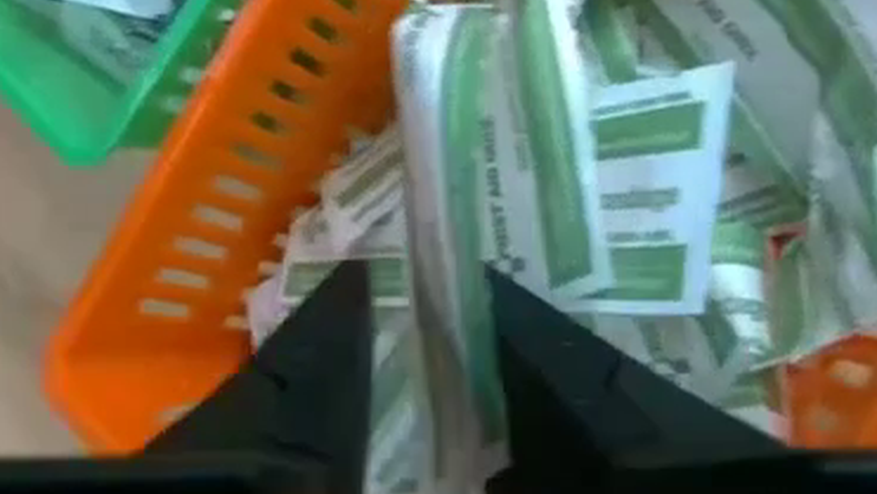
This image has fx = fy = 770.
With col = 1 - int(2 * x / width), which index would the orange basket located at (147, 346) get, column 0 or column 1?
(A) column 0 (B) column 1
(B)
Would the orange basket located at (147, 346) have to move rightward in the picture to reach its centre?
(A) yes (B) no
(A)
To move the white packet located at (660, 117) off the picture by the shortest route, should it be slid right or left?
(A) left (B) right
(B)
